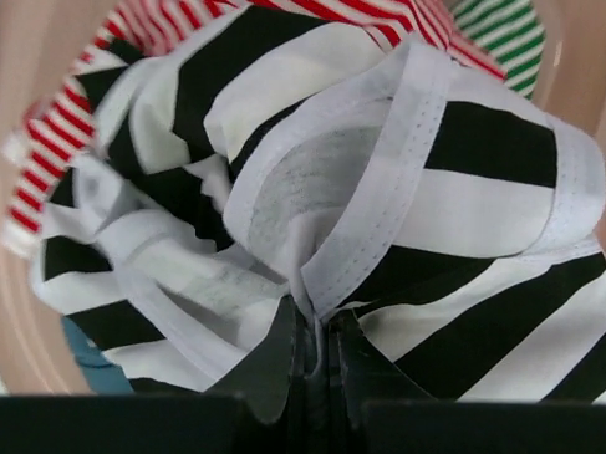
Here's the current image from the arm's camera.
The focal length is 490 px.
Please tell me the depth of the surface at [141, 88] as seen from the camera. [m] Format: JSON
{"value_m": 0.179}
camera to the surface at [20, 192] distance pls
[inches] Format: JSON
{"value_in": 9.8}
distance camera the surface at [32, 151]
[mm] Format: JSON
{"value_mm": 247}
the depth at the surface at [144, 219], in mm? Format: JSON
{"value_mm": 170}
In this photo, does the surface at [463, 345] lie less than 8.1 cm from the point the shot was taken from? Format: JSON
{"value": false}
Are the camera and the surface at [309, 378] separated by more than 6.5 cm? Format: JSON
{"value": true}
